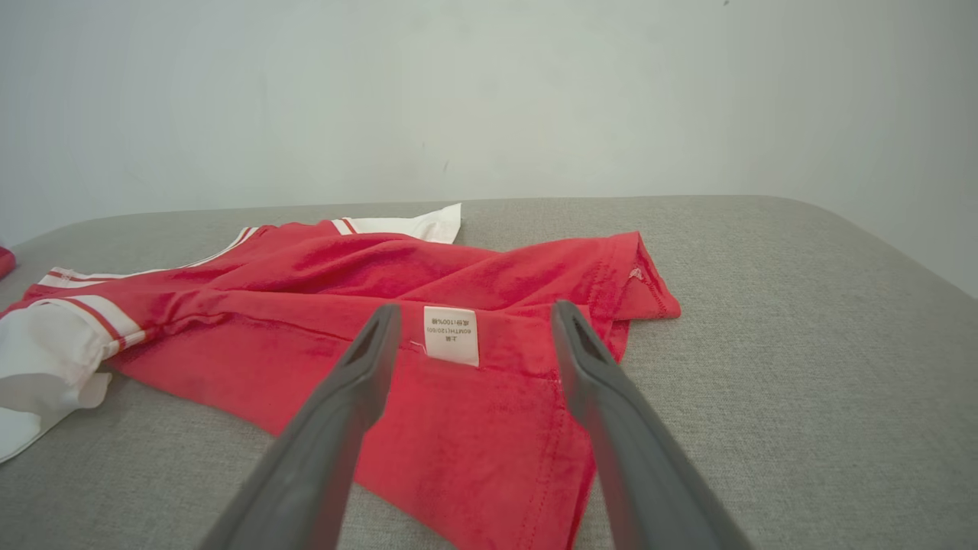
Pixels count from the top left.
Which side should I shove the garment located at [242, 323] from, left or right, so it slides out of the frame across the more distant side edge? left
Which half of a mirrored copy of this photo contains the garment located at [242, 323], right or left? right
